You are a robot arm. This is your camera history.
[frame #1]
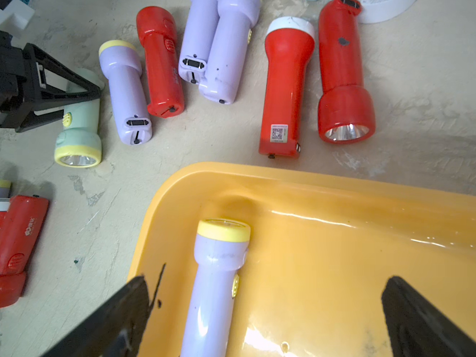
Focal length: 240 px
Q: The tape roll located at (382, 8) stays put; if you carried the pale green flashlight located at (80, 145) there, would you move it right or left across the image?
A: right
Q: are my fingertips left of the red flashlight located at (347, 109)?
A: yes
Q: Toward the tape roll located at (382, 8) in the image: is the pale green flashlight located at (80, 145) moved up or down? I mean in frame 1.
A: up
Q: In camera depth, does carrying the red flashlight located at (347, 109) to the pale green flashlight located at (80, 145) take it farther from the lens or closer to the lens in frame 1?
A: farther
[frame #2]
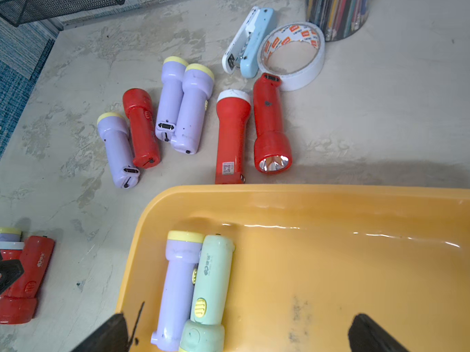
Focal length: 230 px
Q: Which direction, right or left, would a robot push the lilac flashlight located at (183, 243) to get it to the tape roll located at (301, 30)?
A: right
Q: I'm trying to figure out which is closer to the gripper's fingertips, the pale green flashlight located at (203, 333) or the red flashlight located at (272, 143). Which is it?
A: the pale green flashlight
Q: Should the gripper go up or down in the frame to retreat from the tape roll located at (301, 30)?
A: down
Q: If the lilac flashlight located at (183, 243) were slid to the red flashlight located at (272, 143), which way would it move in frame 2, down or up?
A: up
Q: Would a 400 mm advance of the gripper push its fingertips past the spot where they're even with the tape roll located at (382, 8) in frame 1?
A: yes
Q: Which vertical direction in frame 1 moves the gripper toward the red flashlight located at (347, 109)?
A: up
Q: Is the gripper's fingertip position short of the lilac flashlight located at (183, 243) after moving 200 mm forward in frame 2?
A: no
